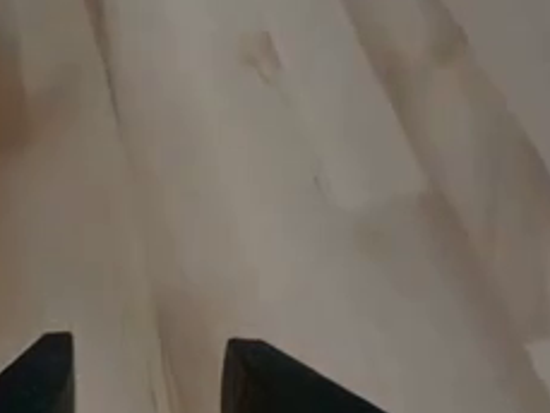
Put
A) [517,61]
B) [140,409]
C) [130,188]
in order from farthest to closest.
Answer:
1. [517,61]
2. [130,188]
3. [140,409]

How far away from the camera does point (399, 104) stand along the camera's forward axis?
0.41 m

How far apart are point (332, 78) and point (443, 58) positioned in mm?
55

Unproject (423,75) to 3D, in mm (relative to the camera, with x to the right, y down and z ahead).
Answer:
(71, -65, 419)

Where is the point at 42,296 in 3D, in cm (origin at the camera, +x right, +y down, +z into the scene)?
(-10.7, 4.2, 34.7)

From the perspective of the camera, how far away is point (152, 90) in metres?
0.42

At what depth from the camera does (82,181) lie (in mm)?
385

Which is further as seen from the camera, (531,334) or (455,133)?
(455,133)

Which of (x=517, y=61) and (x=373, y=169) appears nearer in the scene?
(x=373, y=169)

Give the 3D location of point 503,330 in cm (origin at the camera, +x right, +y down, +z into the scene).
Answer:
(8.9, 5.0, 34.0)

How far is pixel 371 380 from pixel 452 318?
0.04 m

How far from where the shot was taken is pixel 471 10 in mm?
443

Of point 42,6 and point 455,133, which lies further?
point 42,6

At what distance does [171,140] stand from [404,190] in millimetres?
114

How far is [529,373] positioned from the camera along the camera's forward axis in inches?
12.96

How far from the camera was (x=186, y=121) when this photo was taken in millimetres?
405

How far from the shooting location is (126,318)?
0.34 m

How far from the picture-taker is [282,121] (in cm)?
40.4

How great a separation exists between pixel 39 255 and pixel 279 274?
0.372 ft

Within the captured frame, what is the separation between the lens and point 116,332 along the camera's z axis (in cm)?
33.8

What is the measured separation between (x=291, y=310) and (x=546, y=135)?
0.478 feet

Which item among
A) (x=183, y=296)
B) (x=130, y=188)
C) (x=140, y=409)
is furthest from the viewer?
(x=130, y=188)
